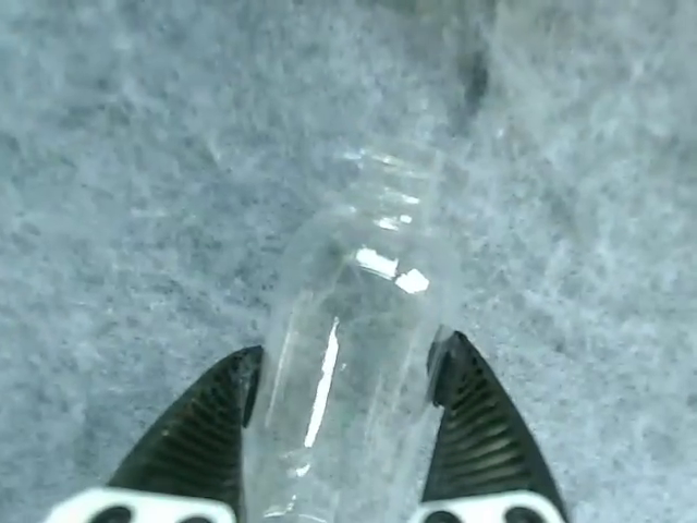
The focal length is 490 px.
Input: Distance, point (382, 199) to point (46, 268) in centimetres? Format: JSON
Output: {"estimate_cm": 8.9}
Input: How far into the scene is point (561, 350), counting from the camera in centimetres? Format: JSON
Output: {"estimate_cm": 13.7}
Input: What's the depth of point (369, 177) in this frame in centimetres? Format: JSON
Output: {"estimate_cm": 12.8}
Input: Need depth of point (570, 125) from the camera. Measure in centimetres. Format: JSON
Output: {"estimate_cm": 12.8}
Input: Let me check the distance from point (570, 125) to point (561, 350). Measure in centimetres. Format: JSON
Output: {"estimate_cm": 6.1}
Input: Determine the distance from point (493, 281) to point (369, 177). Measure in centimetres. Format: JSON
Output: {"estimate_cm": 4.4}
